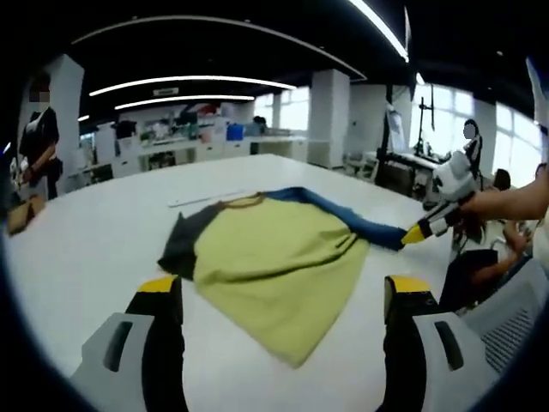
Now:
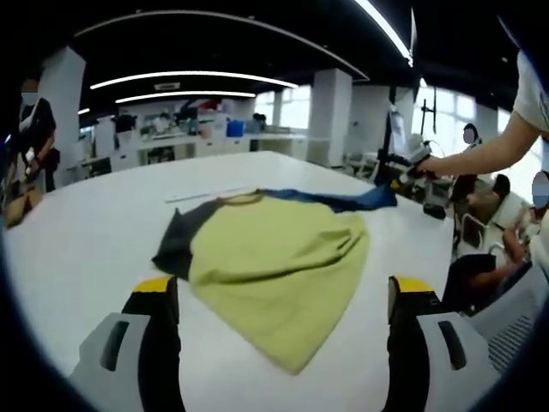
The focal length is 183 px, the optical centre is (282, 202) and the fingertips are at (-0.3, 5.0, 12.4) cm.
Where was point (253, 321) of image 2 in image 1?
[256, 318]
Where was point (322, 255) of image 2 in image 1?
[322, 253]
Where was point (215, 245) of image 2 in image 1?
[218, 246]
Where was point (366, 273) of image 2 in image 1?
[365, 270]
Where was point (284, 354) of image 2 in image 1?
[286, 349]
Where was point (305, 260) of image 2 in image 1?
[306, 259]
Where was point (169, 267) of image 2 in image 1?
[174, 268]
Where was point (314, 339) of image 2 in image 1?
[314, 334]
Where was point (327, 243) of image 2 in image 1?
[326, 242]
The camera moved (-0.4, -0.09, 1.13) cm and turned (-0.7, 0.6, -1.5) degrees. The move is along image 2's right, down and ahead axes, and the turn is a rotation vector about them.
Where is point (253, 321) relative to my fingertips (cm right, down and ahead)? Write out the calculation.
Match in image 1: (256, 318)
Lens distortion: too large to triangulate
Depth by eye ≈ 17.4 cm
Right of the camera ≈ -3.3 cm
Down from the camera ≈ 13.5 cm
Offset = (right, down, depth) − fingertips = (-3.3, 13.5, 17.4) − (-0.3, 5.0, 12.4) = (-3.0, 8.5, 5.0) cm
If I closed now, would that point be between the fingertips? no
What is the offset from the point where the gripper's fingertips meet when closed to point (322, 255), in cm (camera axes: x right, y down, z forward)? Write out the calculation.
Match in image 1: (322, 253)
Lens distortion: small
With the camera's turn undone = (322, 253) rotated by (0.7, -0.6, 1.5) degrees = (319, 251)
Parallax in y = 251 − 255 = -4 px, too small to triangulate
Depth by eye ≈ 28.1 cm
Right of the camera ≈ 6.5 cm
Down from the camera ≈ 8.5 cm
Offset = (right, down, depth) − fingertips = (6.5, 8.5, 28.1) − (-0.3, 5.0, 12.4) = (6.8, 3.5, 15.7) cm
If I closed now, would that point be between the fingertips? no
